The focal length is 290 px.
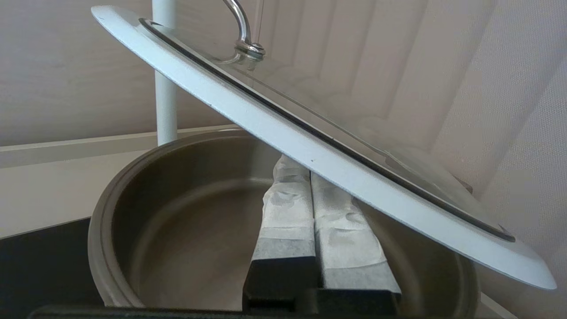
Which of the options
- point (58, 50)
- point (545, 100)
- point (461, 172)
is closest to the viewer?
point (545, 100)

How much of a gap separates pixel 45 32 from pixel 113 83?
0.112 meters

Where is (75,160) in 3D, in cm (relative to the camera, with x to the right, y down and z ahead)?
(-34.5, 0.1, 46.1)

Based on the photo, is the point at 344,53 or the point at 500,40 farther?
the point at 344,53

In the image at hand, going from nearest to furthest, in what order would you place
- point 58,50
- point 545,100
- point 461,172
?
1. point 545,100
2. point 461,172
3. point 58,50

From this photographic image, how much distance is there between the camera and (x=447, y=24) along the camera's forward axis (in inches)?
13.52

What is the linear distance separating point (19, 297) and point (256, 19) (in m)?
0.602

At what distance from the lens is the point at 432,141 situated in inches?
14.79

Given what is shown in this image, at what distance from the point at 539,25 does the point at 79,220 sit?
1.793 feet

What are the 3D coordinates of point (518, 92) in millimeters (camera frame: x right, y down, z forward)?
(247, -71, 297)

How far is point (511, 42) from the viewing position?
29.6 centimetres

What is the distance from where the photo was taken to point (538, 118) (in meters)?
0.287

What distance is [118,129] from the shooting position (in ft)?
1.770

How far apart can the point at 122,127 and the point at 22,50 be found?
17.7 centimetres

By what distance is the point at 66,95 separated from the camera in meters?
0.472

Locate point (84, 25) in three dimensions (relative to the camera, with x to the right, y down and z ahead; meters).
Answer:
(-0.322, -0.214, 0.450)

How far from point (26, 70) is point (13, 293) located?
347mm

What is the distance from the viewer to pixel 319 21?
0.510 meters

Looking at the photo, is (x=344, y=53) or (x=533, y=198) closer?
(x=533, y=198)

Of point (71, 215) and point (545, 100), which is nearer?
point (545, 100)

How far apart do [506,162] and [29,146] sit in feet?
2.132

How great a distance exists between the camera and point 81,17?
443 mm

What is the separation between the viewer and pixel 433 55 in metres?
0.361
